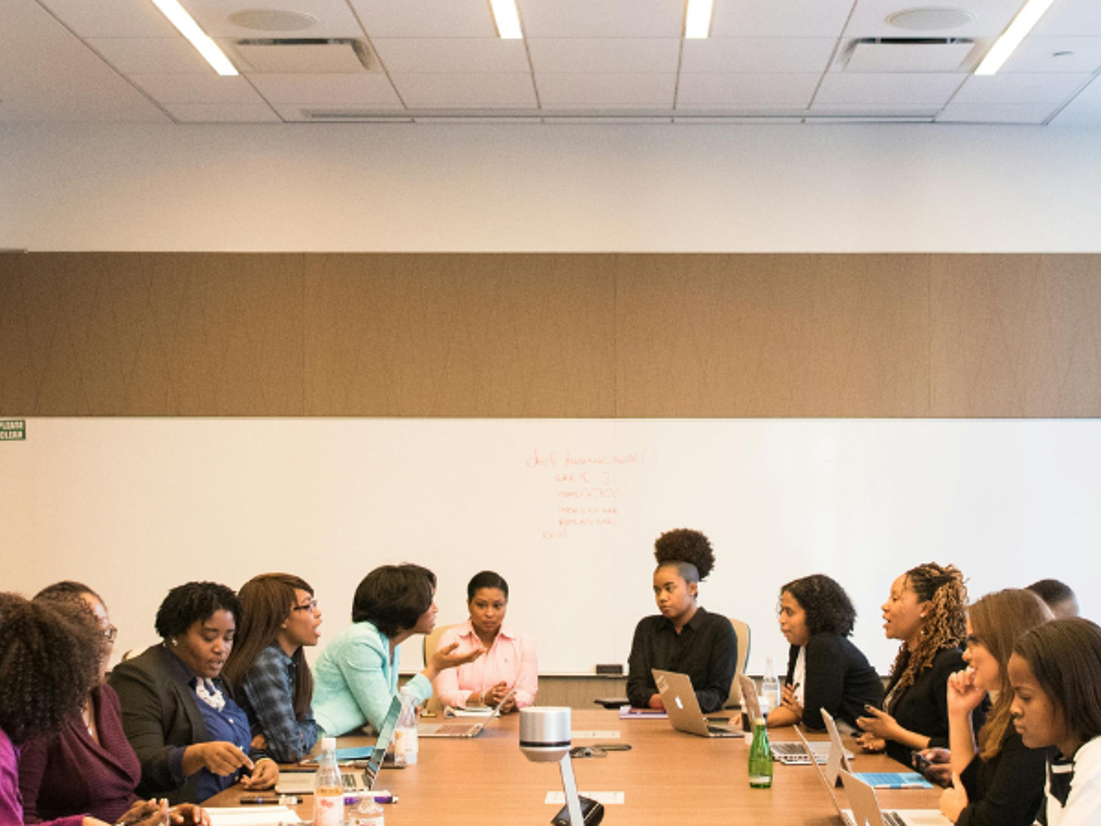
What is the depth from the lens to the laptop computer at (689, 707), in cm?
531.6
